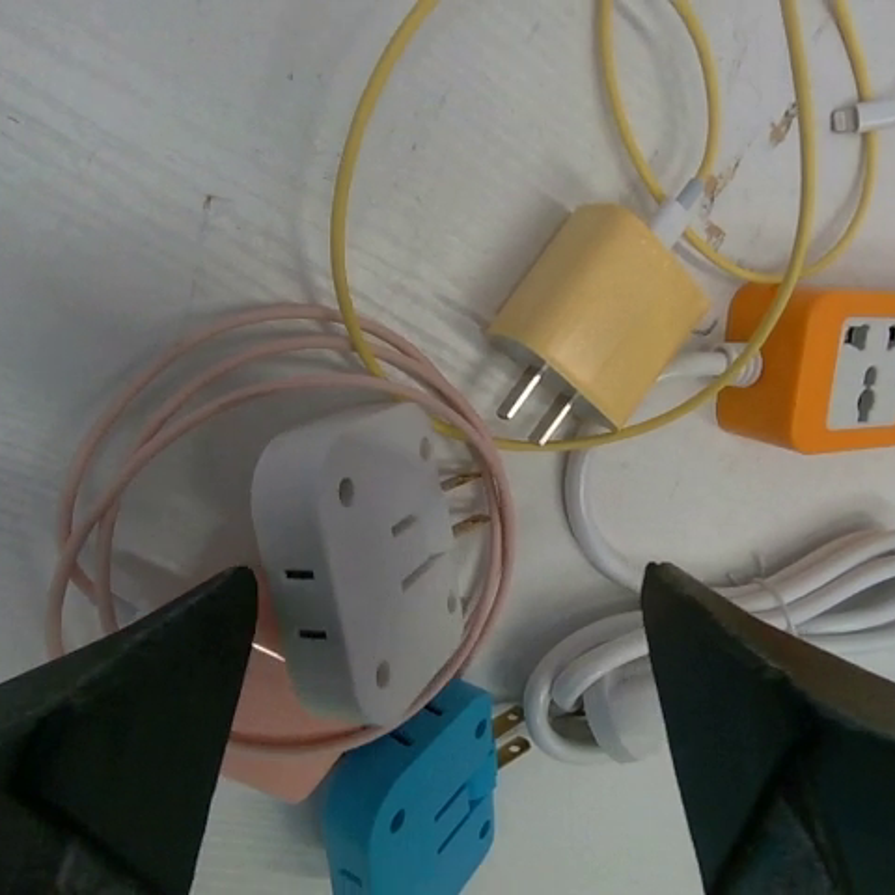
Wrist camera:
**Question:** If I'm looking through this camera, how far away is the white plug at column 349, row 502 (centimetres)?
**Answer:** roughly 14.9 centimetres

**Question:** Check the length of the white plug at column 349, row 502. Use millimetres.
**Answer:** roughly 68 millimetres

